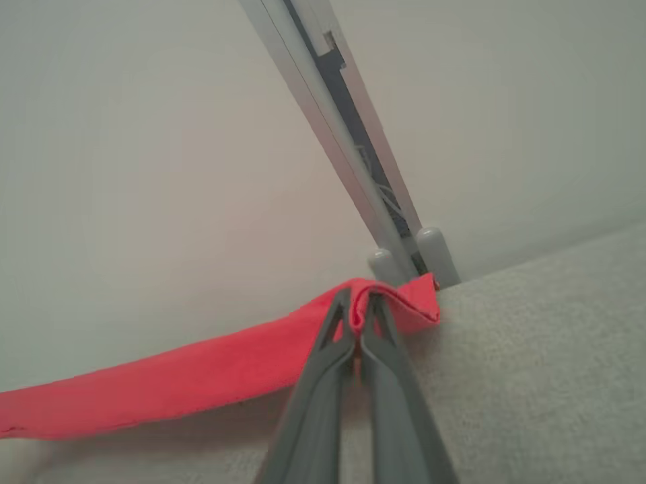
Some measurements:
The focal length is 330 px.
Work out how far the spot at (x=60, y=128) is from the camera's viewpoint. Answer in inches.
16.5 in

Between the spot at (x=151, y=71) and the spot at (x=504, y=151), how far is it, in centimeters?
36.9 cm

